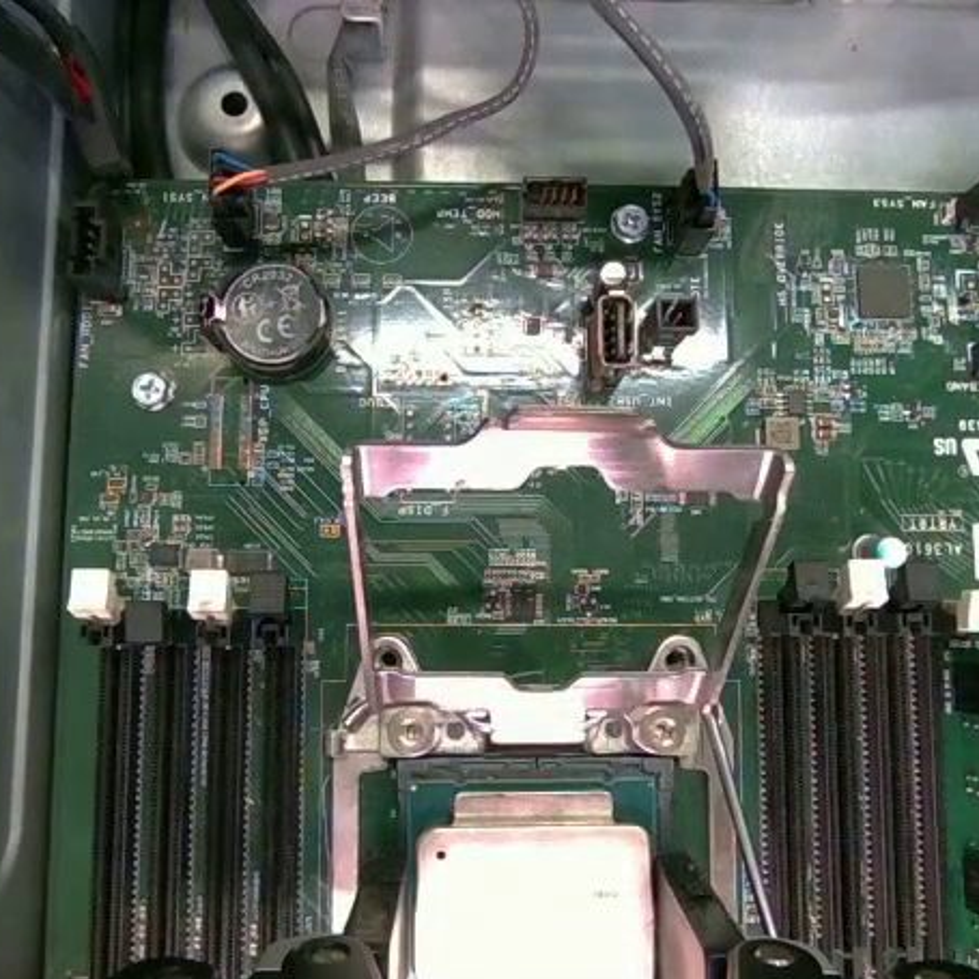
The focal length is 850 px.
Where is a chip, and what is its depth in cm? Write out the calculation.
Position in the image: (883, 285)
Opposite edges: (857, 291), (911, 291)
Apparent size = 911 - 857 = 54 px
Physical size ≈ 1.1 cm
Distance = focal length × physical size / apparent size = 850 × 1.1 / 54 = 17.3 cm
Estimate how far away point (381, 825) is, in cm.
15.8
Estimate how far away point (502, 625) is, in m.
0.164
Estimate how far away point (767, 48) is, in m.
0.192
